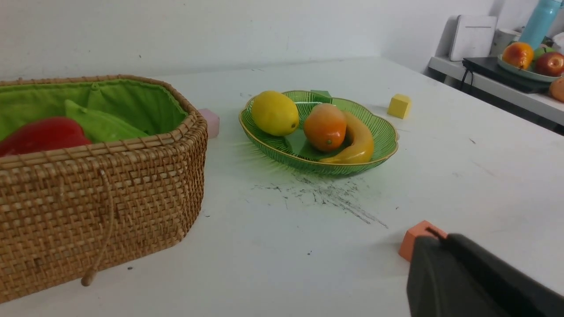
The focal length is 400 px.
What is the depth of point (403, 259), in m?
0.43
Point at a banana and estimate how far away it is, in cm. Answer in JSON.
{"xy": [357, 152], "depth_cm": 56.1}
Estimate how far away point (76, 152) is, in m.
0.30
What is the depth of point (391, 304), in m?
0.38
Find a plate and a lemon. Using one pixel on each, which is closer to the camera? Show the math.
Plate: pixel (523, 73), depth ≈ 119.3 cm
Lemon: pixel (275, 115), depth ≈ 59.6 cm
Depths: 59.6 < 119.3
Closer: lemon
